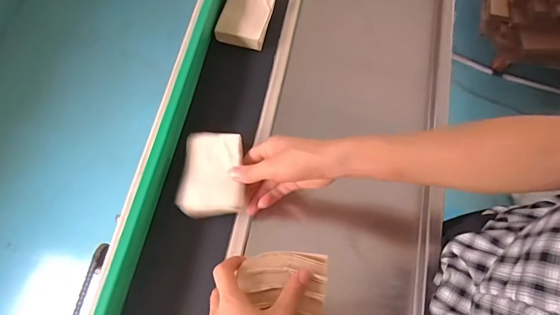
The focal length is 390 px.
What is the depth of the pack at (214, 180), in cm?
49.3
